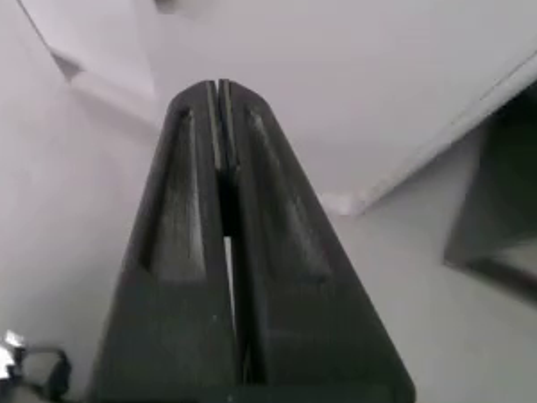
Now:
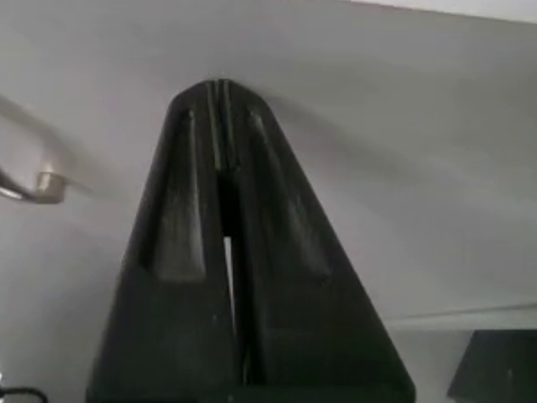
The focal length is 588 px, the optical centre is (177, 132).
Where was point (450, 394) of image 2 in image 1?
[445, 257]
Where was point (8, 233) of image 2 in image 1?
[49, 162]
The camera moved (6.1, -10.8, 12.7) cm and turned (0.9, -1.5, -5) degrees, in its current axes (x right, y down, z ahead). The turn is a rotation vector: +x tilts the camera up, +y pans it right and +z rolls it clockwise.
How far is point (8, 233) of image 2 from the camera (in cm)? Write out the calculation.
Same point in image 1: (49, 162)
Lens distortion: small
Without the rotation = (49, 162) rotated by (-0.9, 1.5, 5) degrees = (62, 161)
Parallax in y = 161 - 233 = -72 px
Pixels from centre = 161 - 132 = 29 px
Depth = (focal length × move down - pixels from centre × move ahead) / parallax = (588 × (-10.8) - 29 × 12.7) / (-72) = (-6350.4 - 368.3) / (-72) = -6718.7 / (-72) = 93.3 cm
